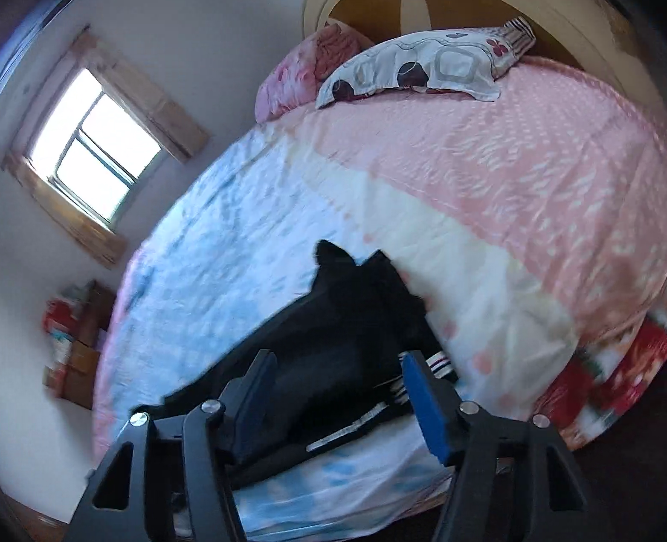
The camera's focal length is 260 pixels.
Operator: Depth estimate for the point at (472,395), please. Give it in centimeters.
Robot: The range from the camera to the point at (472,395) is 12.3 cm.
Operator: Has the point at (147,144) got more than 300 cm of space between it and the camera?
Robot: no
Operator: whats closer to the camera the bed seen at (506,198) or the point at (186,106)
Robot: Of the bed seen at (506,198) and the point at (186,106), the lower depth value goes to the bed seen at (506,198).
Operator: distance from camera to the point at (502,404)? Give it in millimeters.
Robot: The point at (502,404) has a depth from the camera of 113 mm.
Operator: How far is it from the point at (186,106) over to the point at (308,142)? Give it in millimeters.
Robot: The actual distance between the point at (186,106) and the point at (308,142) is close to 1949 mm.
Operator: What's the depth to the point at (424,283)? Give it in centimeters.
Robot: The z-distance from the camera to the point at (424,283) is 19.4 cm.
